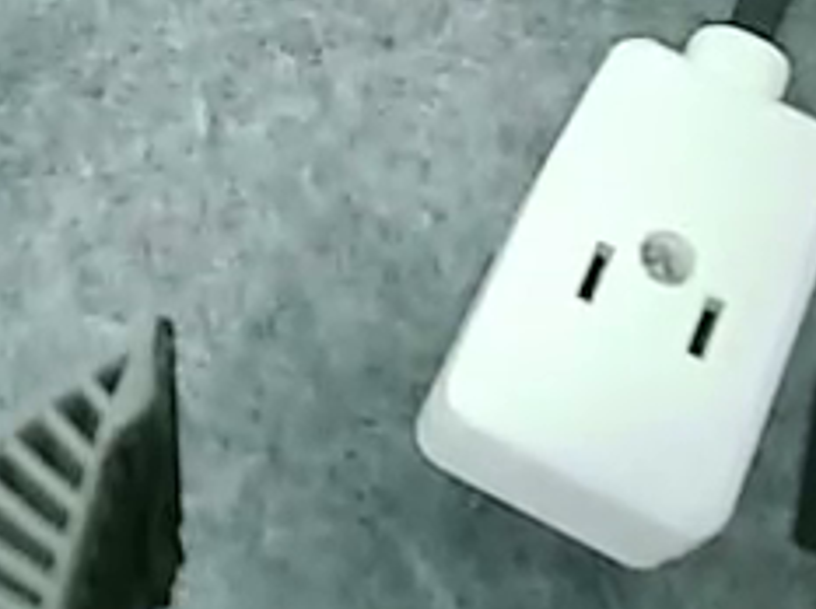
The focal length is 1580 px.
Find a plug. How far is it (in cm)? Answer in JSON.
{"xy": [604, 397], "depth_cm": 14.9}
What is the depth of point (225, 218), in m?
0.18
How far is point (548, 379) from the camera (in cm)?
14.9
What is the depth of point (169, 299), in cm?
17.4
